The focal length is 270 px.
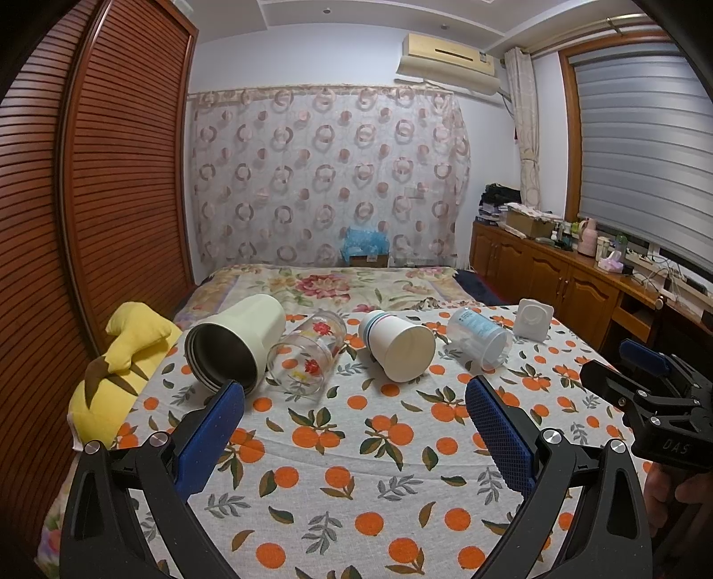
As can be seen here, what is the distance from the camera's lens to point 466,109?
180.9cm

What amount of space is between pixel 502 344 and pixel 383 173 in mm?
2014

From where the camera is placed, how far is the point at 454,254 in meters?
2.295

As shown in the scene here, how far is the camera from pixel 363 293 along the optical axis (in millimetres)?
1252

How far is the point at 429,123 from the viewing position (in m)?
1.843

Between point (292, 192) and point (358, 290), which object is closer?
point (358, 290)

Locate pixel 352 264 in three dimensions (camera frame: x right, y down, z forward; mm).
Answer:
(-30, -289, 2046)

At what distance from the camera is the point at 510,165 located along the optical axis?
6.668 feet

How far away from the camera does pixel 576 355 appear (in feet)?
1.103

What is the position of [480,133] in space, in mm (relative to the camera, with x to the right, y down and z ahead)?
(1096, -1501, 1906)

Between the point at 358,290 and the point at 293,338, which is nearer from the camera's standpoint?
the point at 293,338

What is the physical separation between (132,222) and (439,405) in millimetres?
1071

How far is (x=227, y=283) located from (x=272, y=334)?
1028mm

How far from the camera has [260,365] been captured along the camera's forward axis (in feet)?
0.840

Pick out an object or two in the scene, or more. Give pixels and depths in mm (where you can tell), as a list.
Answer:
- white square cup [533,319]: 381 mm
- cream steel-lined tumbler [234,345]
- floral blanket [334,285]: 1323 mm
- wooden wardrobe [112,178]
- yellow plush toy [120,356]
- white paper cup [397,345]: 285 mm

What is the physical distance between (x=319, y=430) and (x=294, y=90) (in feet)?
7.603

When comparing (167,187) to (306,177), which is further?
(306,177)

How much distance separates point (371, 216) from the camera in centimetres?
215.2
